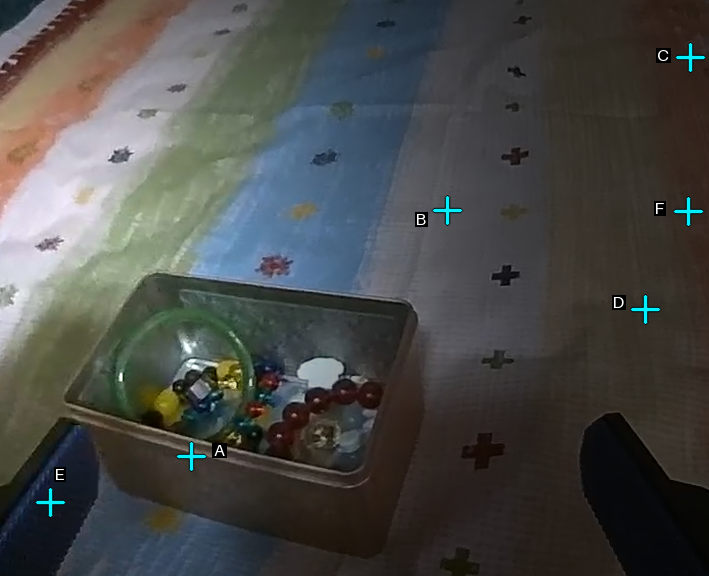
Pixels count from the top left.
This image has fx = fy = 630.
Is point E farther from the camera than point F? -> no
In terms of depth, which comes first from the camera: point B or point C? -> point B
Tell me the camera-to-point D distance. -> roughly 12.8 inches
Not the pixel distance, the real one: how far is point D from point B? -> roughly 5.6 inches
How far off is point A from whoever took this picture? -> roughly 9.3 inches
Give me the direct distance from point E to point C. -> roughly 23.4 inches
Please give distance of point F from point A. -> roughly 13.1 inches
